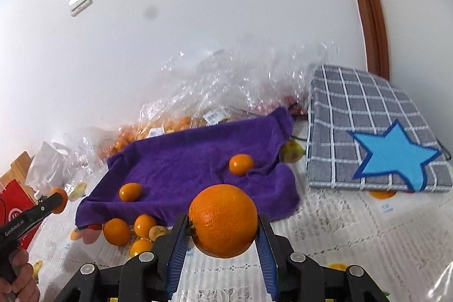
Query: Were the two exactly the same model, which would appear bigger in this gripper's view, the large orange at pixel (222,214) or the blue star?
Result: The large orange.
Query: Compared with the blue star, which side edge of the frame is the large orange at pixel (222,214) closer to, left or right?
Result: Left.
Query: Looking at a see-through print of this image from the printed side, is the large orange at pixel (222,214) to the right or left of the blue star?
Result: Left.
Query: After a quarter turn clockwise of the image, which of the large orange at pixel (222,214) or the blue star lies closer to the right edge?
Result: The blue star.
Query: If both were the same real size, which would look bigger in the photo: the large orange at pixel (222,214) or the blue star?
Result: The large orange.
